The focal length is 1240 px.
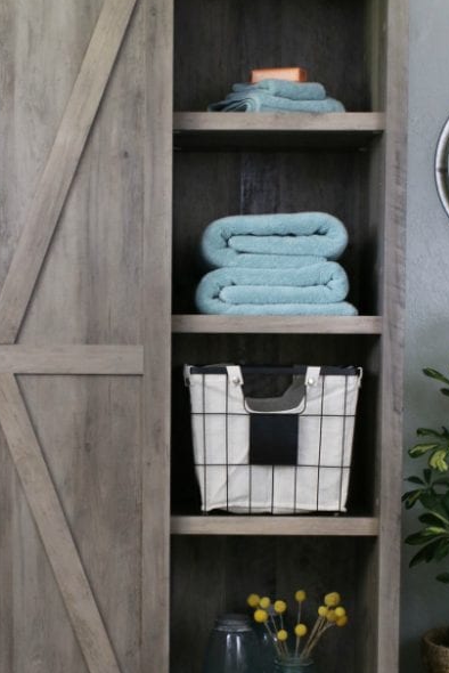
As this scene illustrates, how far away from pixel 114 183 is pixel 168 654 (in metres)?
1.04

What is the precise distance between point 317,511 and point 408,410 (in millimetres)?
573

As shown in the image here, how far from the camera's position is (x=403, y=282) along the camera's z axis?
9.02 feet

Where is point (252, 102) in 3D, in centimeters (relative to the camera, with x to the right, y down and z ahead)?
(6, -52, 281)

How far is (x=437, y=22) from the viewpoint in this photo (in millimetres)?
3282

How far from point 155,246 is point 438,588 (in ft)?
4.12

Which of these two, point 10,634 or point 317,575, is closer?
point 10,634

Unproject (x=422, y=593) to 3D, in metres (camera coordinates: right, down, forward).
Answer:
(0.52, 0.68, 3.27)

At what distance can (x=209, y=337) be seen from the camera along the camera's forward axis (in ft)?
10.4

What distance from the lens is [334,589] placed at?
3193 millimetres

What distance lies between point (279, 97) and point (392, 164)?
0.30 metres

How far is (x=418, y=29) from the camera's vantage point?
3.28 metres

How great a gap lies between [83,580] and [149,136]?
98 cm

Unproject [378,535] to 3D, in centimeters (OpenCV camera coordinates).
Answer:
(34, 44, 275)

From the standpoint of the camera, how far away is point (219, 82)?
3174 millimetres

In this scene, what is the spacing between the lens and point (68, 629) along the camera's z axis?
2.70m

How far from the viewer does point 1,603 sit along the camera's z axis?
2694 mm

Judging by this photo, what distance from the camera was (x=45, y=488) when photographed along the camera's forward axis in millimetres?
2697

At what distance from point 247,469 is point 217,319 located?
346mm

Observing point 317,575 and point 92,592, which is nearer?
point 92,592
